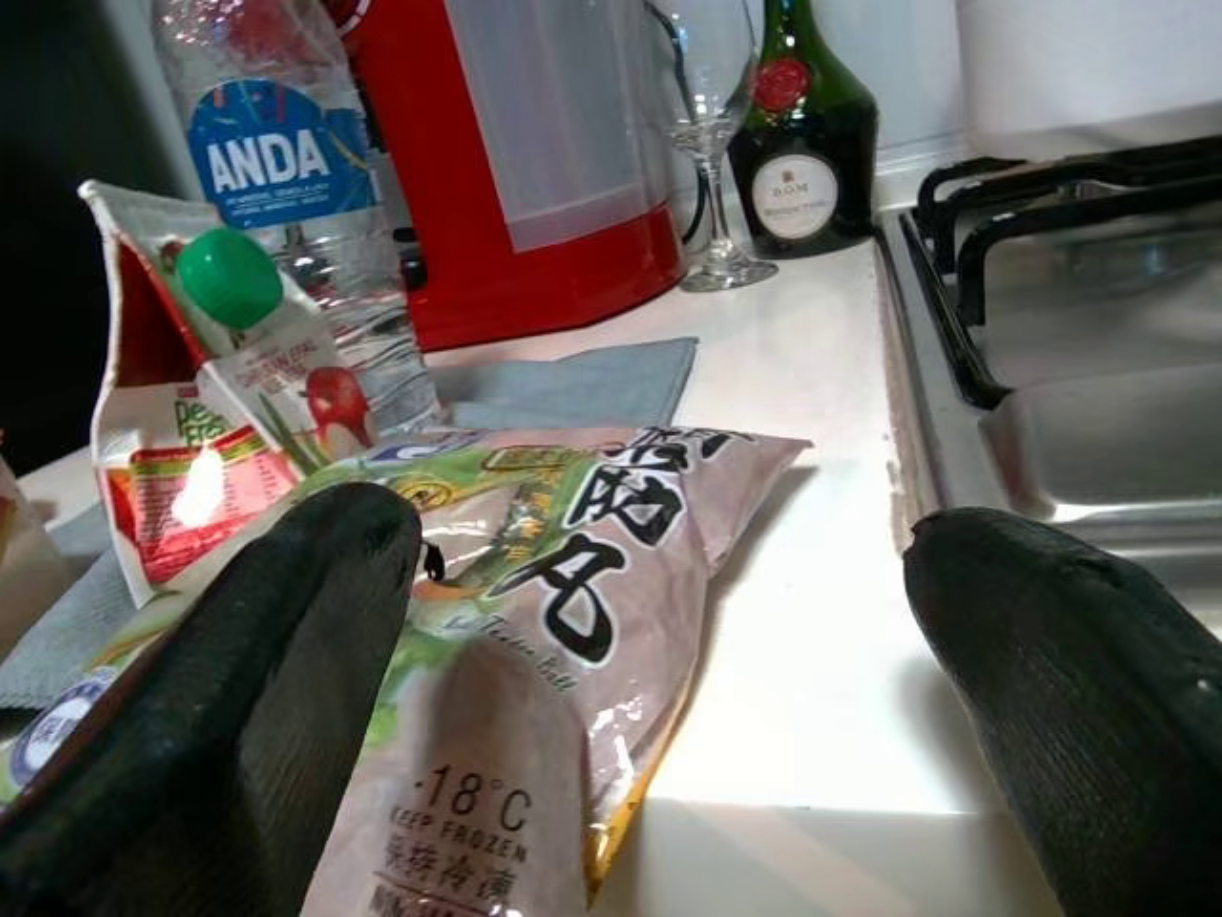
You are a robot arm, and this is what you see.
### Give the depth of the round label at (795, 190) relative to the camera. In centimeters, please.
Approx. 48.3 centimeters

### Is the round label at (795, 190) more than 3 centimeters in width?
Yes

